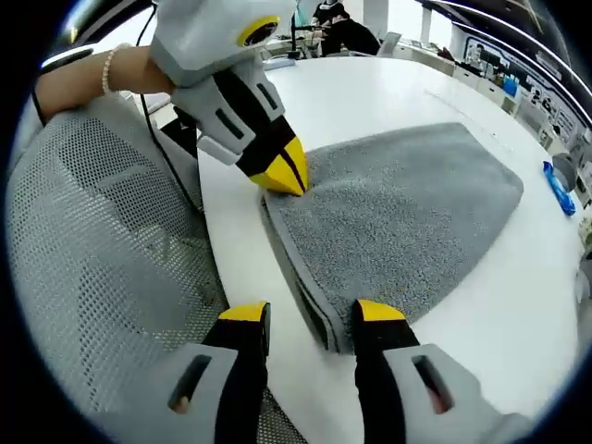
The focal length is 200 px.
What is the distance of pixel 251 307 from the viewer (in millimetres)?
99

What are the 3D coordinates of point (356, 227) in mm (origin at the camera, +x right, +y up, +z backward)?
(38, -8, -146)

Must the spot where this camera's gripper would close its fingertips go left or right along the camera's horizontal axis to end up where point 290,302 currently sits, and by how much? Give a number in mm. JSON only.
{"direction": "left", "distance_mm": 22}

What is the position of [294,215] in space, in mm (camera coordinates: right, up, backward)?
(-9, 0, -159)

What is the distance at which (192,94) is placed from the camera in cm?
8.9

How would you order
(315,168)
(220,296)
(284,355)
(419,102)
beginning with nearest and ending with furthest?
1. (284,355)
2. (220,296)
3. (315,168)
4. (419,102)

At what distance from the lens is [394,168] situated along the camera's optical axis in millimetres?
179

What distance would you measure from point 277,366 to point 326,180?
0.159m

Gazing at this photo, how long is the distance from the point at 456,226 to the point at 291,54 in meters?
0.684

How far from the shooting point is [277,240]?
15.8 centimetres

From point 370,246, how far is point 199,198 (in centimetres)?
18.6

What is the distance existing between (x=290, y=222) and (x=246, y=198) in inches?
2.37

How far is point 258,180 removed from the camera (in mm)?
148

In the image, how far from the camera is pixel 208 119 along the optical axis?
0.334 ft

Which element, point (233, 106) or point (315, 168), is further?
point (315, 168)

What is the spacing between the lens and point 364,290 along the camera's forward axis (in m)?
0.118

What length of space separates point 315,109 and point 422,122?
185mm

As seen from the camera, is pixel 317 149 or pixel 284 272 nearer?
pixel 284 272

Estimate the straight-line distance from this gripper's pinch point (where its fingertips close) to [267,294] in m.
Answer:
0.040

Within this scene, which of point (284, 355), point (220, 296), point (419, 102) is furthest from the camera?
point (419, 102)

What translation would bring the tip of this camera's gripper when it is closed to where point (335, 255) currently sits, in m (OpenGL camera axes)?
(0.009, 0.027, -0.008)

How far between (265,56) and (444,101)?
9.298 ft

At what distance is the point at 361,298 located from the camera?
4.53 inches

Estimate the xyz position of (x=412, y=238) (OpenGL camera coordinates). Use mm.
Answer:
(82, -17, -135)

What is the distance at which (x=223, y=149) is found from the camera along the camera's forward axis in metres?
0.114

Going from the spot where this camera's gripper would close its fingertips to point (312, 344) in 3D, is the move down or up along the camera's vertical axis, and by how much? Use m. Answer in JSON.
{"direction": "down", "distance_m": 0.031}

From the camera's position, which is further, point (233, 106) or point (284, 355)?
point (233, 106)
